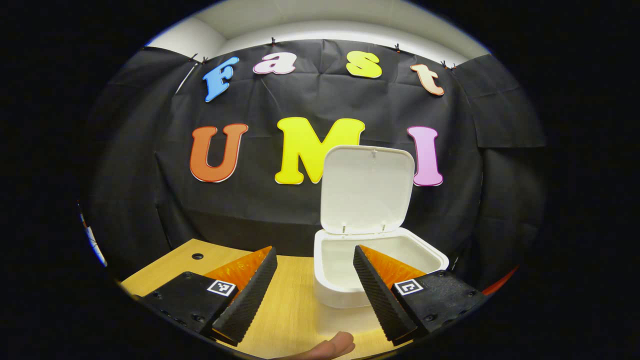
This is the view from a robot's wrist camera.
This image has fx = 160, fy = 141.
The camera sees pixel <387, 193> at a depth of 0.299 m.
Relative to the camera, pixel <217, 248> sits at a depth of 0.551 m.
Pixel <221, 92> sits 0.546 m from the camera.
